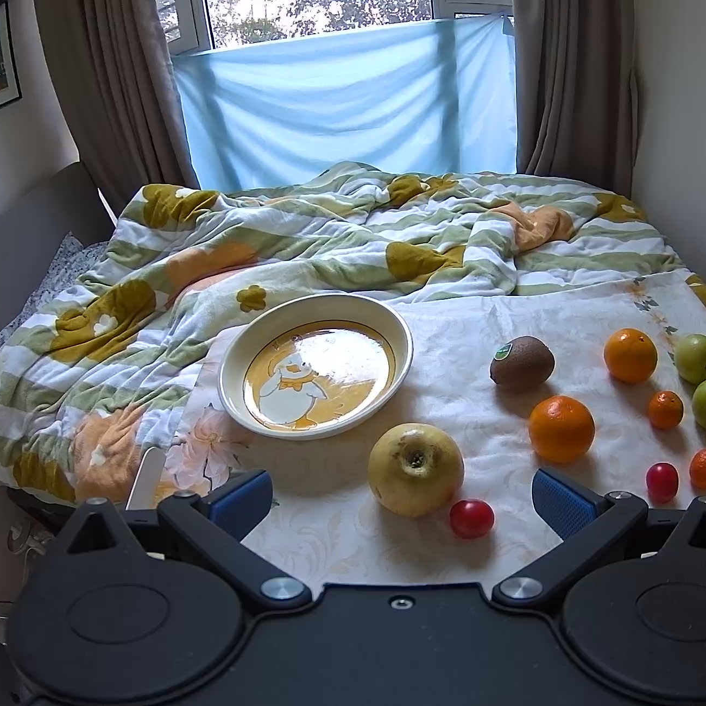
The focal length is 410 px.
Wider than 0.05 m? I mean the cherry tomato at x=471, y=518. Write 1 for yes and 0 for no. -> 0
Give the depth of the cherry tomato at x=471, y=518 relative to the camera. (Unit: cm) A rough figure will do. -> 27 cm
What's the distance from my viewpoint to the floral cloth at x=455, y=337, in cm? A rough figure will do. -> 43 cm
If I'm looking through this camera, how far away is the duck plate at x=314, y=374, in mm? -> 404 mm
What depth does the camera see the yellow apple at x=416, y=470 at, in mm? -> 271 mm
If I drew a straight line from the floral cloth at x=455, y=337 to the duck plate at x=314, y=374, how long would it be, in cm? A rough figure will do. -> 15 cm
